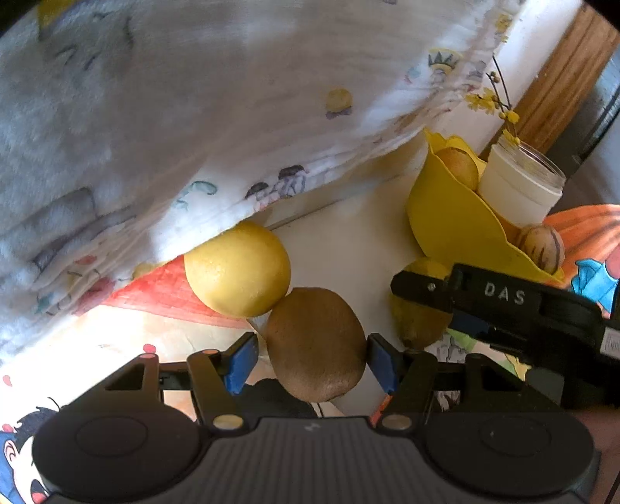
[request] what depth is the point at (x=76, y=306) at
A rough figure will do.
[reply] Looks like 80 mm.
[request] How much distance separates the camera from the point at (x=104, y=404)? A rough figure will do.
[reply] 54 mm from the camera.
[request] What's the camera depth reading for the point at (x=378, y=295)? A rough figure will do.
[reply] Looks like 225 mm.
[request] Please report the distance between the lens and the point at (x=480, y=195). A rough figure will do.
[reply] It's 233 mm away.
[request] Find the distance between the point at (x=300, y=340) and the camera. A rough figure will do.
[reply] Estimated at 125 mm.
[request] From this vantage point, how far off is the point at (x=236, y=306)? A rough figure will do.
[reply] Looks like 145 mm.
